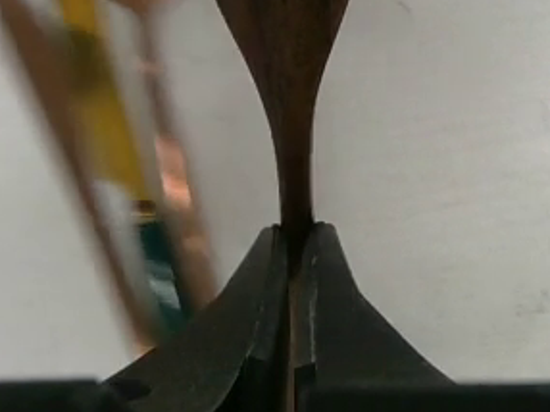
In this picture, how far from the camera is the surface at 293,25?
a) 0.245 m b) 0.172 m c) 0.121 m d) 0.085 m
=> c)
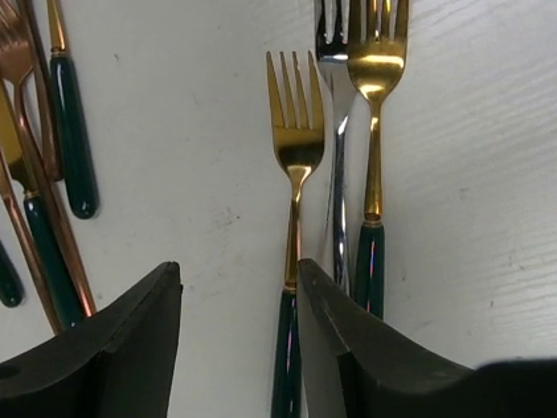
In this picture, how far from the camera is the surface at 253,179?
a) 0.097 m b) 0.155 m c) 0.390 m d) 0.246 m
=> d)
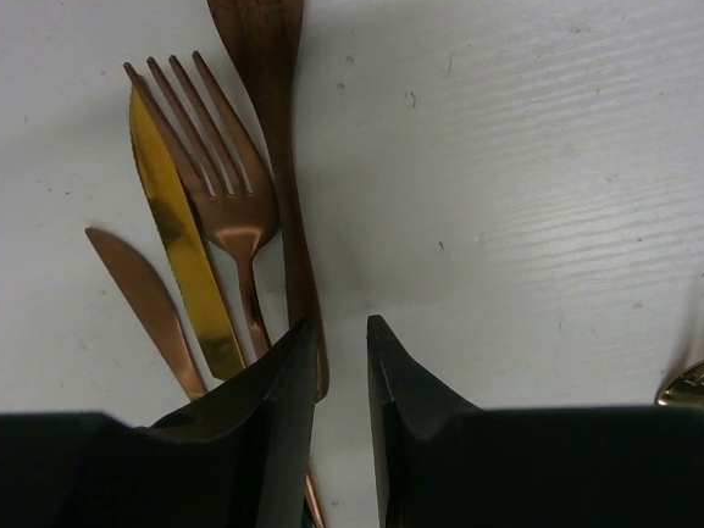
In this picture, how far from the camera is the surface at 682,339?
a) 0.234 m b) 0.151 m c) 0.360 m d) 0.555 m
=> b)
